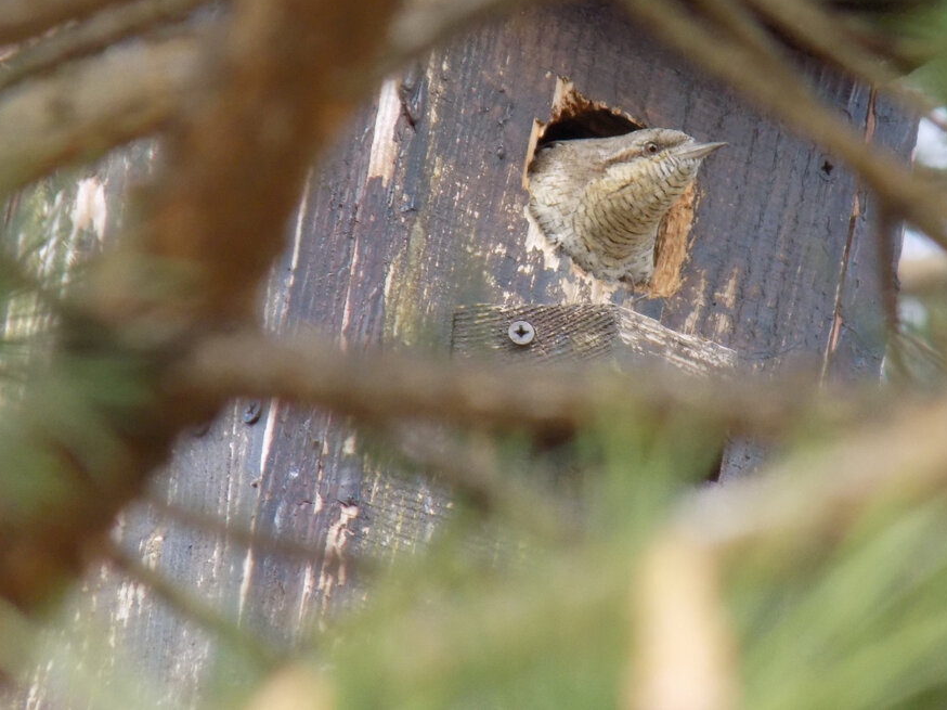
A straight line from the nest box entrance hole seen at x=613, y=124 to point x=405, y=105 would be 11 centimeters long.
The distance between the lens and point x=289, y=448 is 57 centimeters.
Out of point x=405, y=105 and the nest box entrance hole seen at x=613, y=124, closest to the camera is point x=405, y=105.
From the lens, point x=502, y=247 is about 62 centimeters away.
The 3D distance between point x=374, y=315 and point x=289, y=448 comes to 4 centimeters.
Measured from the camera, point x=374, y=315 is 59 centimeters away.
